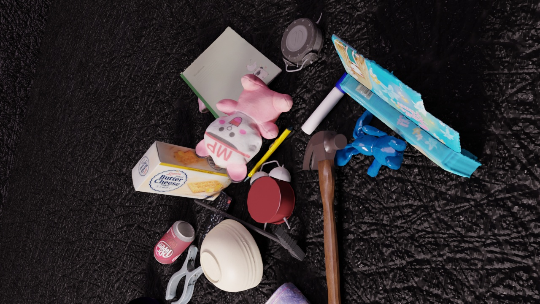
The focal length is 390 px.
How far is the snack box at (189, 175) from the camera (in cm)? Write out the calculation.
Edges: (131, 170), (230, 182)
Actual size: about 22.1 cm
Size in the image = sqrt((230 - 131)^2 + (182 - 170)^2) = 100 px
Distance from the camera = focal length * actual size / size in the image = 390 * 22.1 / 100 = 86.2 cm
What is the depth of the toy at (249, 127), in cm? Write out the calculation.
Edges: (290, 95), (229, 177)
Actual size: about 21.3 cm
Size in the image = sqrt((290 - 229)^2 + (177 - 95)^2) = 102 px
Distance from the camera = focal length * actual size / size in the image = 390 * 21.3 / 102 = 81.4 cm
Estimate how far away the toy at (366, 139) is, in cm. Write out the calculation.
Edges: (372, 113), (337, 165)
Actual size: about 10.1 cm
Size in the image = sqrt((372 - 337)^2 + (165 - 113)^2) = 63 px
Distance from the camera = focal length * actual size / size in the image = 390 * 10.1 / 63 = 62.5 cm
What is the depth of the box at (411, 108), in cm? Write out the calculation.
Edges: (335, 49), (481, 163)
Actual size: about 26.4 cm
Size in the image = sqrt((481 - 335)^2 + (163 - 49)^2) = 185 px
Distance from the camera = focal length * actual size / size in the image = 390 * 26.4 / 185 = 55.7 cm
